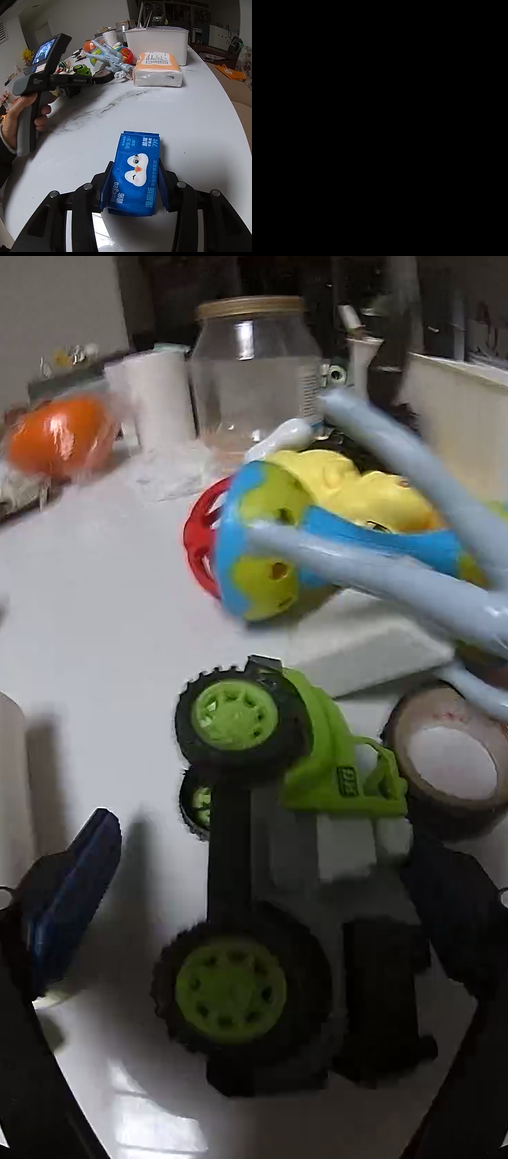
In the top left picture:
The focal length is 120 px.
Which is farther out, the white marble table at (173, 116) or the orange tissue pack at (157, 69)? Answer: the orange tissue pack
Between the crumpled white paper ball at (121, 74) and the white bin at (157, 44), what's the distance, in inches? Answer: approximately 5 in
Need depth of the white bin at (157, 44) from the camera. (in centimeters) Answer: approximately 24 cm
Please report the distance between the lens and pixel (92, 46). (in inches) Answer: approximately 19 in
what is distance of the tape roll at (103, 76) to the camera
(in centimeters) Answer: approximately 26 cm
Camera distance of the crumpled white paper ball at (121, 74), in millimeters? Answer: approximately 237 mm
